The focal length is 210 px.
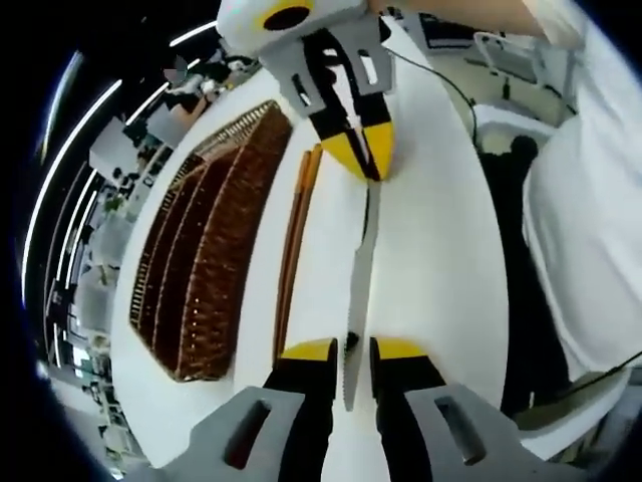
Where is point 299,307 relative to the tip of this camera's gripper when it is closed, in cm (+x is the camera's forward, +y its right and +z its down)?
(2.1, -3.0, -0.8)

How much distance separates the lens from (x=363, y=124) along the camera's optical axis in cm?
12.8

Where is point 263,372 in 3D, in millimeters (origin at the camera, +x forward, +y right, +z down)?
(134, -62, 94)

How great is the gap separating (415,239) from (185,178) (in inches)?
13.37

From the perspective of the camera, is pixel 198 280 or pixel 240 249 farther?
pixel 240 249

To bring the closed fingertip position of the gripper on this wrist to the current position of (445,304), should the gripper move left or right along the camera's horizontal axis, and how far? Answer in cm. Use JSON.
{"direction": "right", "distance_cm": 6.2}

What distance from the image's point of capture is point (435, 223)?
5.25 inches

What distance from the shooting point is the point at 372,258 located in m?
0.140

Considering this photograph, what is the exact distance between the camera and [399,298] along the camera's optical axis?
123mm

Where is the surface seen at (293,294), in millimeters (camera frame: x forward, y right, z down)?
(152, -38, 34)

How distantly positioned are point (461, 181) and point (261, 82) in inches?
30.01

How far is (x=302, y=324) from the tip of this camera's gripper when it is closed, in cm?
3.1

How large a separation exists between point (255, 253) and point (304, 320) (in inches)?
3.30

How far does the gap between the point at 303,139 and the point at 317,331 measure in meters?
0.219

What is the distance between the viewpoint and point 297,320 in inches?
5.60

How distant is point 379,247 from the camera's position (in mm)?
142

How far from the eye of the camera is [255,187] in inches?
7.89

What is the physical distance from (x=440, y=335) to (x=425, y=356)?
1.20 inches

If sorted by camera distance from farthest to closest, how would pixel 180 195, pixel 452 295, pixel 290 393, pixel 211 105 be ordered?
1. pixel 211 105
2. pixel 180 195
3. pixel 452 295
4. pixel 290 393

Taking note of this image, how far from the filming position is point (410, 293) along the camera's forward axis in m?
0.122

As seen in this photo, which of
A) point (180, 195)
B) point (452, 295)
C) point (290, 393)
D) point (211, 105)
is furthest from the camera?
point (211, 105)

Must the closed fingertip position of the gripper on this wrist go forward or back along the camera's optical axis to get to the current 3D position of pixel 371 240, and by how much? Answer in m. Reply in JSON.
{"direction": "forward", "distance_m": 0.021}

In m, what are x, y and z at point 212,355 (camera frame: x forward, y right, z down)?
(0.136, -0.111, 0.090)

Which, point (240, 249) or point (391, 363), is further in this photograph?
point (240, 249)

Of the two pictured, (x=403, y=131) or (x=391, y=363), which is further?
(x=403, y=131)

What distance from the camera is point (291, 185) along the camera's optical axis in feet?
0.669

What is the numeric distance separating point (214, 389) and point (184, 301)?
0.342 ft
